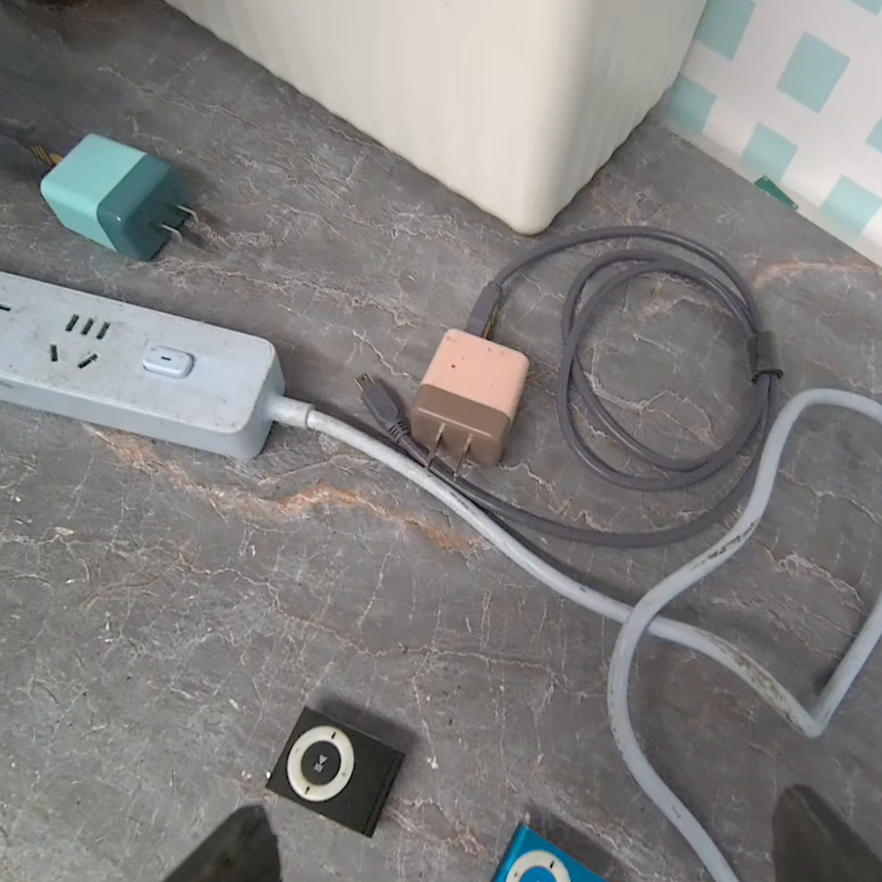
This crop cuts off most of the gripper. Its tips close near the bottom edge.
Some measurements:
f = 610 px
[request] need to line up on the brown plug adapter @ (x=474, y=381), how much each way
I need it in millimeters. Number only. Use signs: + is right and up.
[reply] (-19, 18)
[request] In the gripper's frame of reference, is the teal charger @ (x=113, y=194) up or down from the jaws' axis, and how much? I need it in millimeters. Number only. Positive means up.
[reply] 85
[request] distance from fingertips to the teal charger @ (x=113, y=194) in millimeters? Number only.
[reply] 310
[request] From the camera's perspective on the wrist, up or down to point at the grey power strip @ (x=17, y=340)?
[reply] up
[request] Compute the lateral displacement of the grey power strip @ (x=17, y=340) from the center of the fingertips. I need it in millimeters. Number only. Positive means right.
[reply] -199
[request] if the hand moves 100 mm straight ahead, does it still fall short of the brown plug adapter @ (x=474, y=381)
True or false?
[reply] true
